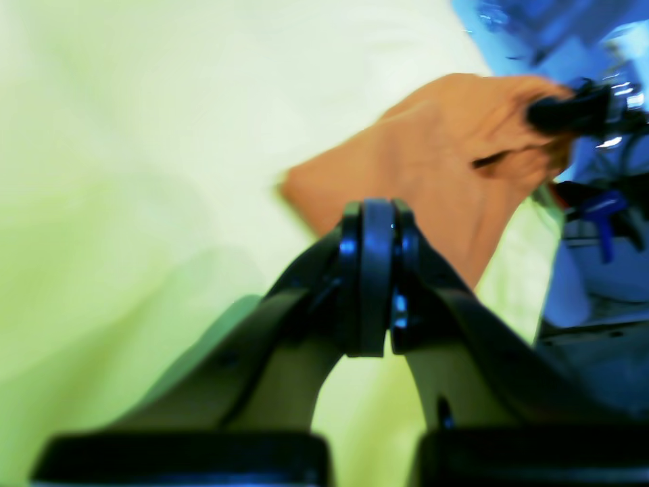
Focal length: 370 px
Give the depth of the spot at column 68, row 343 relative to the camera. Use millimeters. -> 126
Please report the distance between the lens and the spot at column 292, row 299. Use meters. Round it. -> 0.08
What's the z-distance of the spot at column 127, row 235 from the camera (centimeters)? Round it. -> 15
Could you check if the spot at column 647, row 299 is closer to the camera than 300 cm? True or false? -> true
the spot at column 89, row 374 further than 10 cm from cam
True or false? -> true
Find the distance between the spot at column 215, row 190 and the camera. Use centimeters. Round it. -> 18
